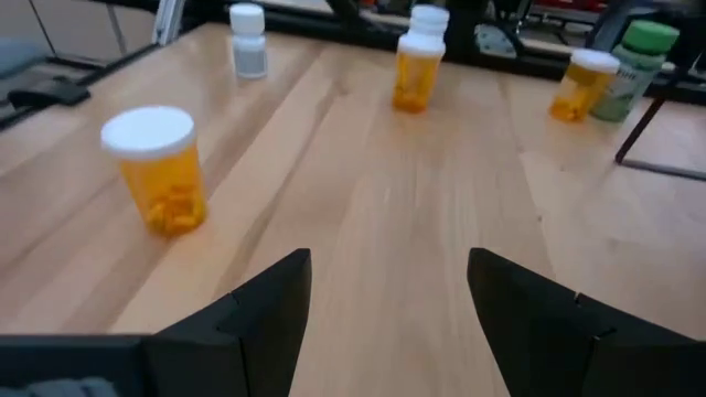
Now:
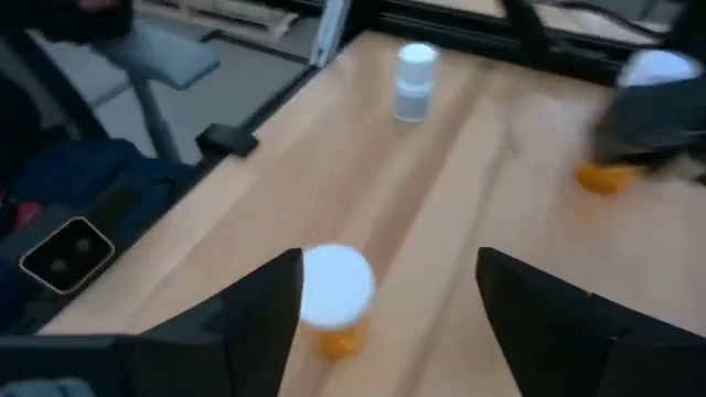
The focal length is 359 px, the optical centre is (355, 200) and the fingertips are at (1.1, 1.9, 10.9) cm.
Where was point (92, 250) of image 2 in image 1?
out of view
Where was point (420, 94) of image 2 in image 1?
[255, 48]
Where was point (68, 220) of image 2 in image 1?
out of view
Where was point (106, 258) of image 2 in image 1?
out of view
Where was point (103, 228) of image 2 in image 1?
out of view
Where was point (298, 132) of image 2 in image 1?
[136, 87]
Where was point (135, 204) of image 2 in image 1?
out of view
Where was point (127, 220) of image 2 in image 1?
out of view
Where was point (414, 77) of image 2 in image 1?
[246, 30]
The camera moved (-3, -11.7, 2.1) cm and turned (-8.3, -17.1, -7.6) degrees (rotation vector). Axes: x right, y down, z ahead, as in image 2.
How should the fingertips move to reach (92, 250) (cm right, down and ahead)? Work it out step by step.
Same point in image 1: out of view, so can't triangulate
Estimated depth ≈ 24.4 cm
Right of the camera ≈ -18.2 cm
Down from the camera ≈ 3.4 cm
From the fingertips = (right, down, depth) − fingertips = (-18.2, 3.4, 24.4) − (1.1, 1.9, 10.9) = (-19.3, 1.5, 13.5) cm
Would the fingertips close on that exact spot? no
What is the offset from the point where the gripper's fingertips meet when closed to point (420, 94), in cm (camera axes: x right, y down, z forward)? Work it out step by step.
Same point in image 1: (255, 48)
Lens distortion: small
Corrected for the turn = (255, 48) rotated by (8.3, 17.1, 7.6) degrees = (386, -18)
Parallax in y = -18 − 94 = -112 px
Pixels from centre = -18 − 200 = -218 px
Depth = (focal length × move down − pixels from centre × move ahead) / parallax = (359 × (-11.7) − (-218) × 2.1) / (-112) = (-4200.3 − (-457.8)) / (-112) = -3742.5 / (-112) = 33.4 cm
Right of the camera = (x − centre x) × depth / focal length = (420 − 355) × 33.4 / 359 = 6.0 cm
Down from the camera = (y − centre y) × depth / focal length = (94 − 200) × 33.4 / 359 = -9.9 cm
From the fingertips = (right, down, depth) − fingertips = (6.0, -9.9, 33.4) − (1.1, 1.9, 10.9) = (4.9, -11.8, 22.5) cm
Would the fingertips close on that exact spot? no
